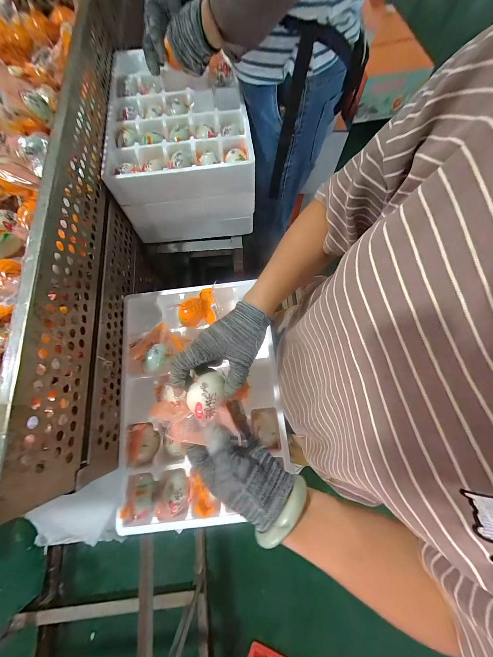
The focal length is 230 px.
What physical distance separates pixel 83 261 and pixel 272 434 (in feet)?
1.419

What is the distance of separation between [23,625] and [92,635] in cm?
30.4

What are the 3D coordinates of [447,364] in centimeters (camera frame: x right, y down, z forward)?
(13.0, 2.4, 15.2)

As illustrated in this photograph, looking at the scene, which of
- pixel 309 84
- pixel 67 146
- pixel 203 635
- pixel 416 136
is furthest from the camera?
pixel 203 635

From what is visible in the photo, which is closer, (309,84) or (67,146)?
(67,146)

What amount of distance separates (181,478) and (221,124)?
28.87 inches

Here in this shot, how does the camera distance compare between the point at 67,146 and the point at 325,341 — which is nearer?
the point at 325,341

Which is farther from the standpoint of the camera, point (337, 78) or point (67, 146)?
point (337, 78)

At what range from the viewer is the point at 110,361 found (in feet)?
1.375

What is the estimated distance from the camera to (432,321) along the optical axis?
0.526ft

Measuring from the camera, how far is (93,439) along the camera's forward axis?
35.1 cm

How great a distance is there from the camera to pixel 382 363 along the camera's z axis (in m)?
0.175

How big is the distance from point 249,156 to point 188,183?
131 millimetres

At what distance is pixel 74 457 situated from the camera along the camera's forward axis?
31.2 centimetres

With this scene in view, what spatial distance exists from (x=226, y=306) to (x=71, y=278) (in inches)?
11.53

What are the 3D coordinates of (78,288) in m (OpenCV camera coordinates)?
(-0.257, -0.061, 0.359)

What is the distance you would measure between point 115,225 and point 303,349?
0.473m

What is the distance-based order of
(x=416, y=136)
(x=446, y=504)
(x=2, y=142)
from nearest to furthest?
1. (x=446, y=504)
2. (x=416, y=136)
3. (x=2, y=142)

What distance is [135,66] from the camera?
606mm

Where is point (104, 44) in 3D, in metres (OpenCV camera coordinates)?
(-0.330, -0.658, 0.543)

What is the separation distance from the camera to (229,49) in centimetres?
39.8

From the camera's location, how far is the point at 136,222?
1.811 ft

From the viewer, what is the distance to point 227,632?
3.405ft
